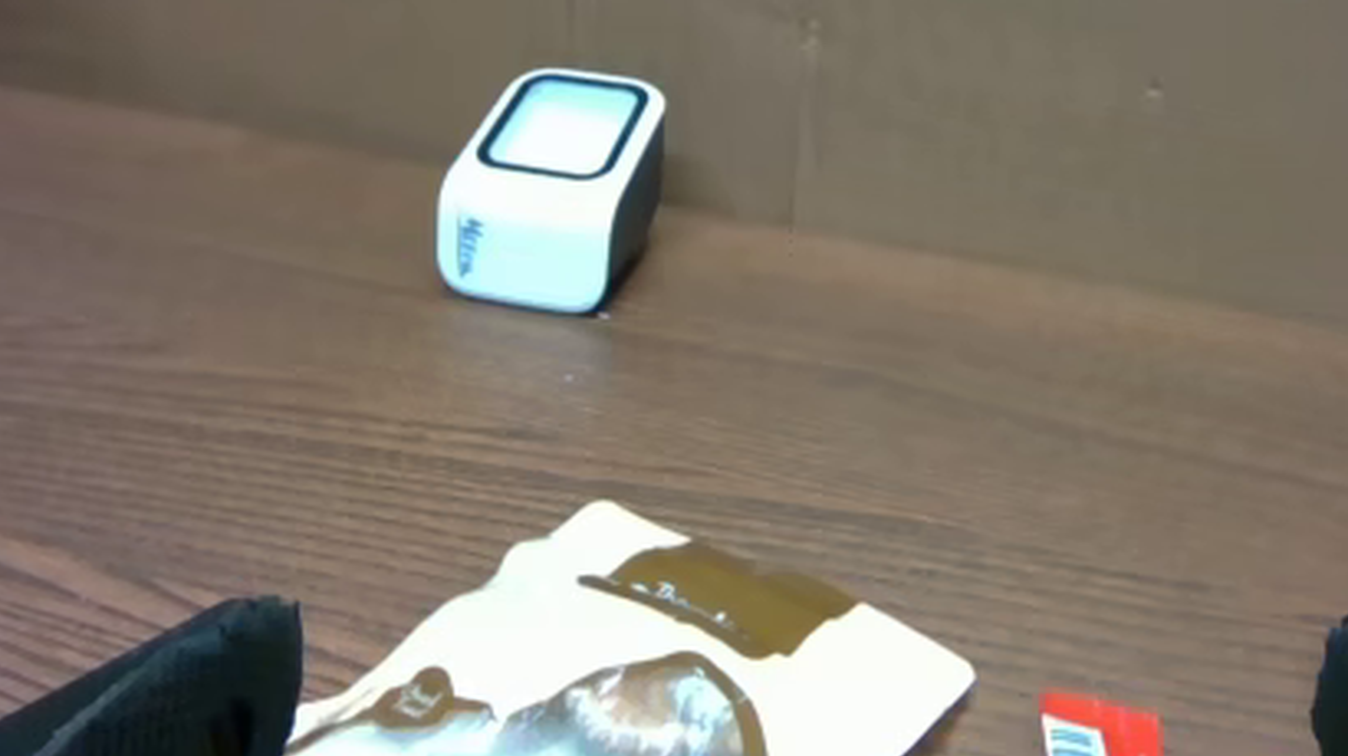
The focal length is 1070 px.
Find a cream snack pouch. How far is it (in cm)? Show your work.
Pixel: (649, 705)
Opposite edges: (360, 683), (971, 683)
Size in pixels = 971 - 360 = 611 px
True size ≈ 17.8 cm
Depth = focal length × true size / size in pixels = 1070 × 17.8 / 611 = 31.2 cm
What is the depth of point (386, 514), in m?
0.38
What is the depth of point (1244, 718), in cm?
32.8
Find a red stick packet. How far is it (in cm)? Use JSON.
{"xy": [1103, 744], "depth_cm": 27.6}
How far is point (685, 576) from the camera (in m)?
0.34
